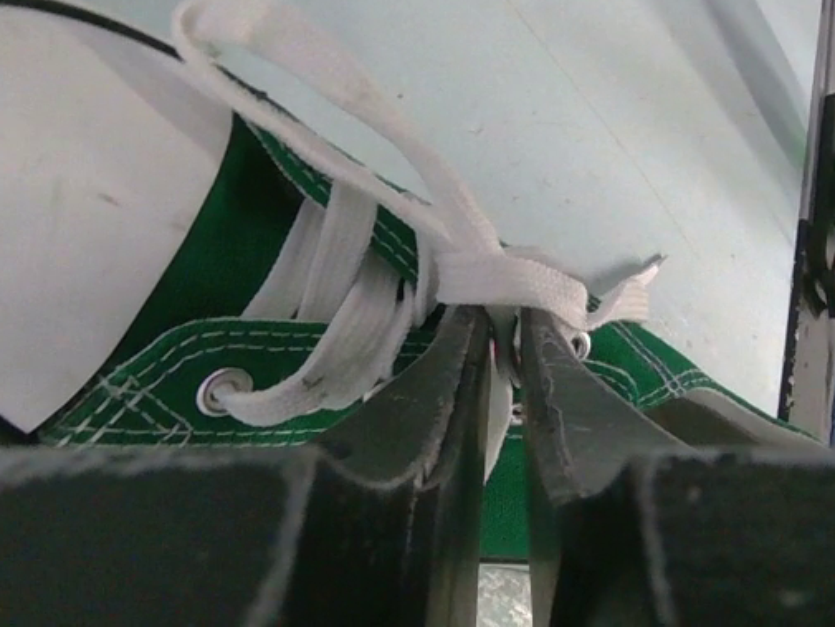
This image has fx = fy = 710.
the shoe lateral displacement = 64 millimetres to the left.
